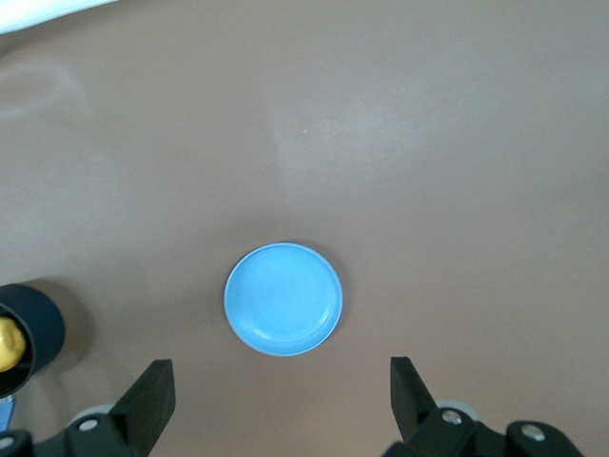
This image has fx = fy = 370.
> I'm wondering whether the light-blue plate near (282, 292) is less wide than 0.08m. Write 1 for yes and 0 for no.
0
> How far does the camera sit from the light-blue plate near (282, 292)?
~63.6cm
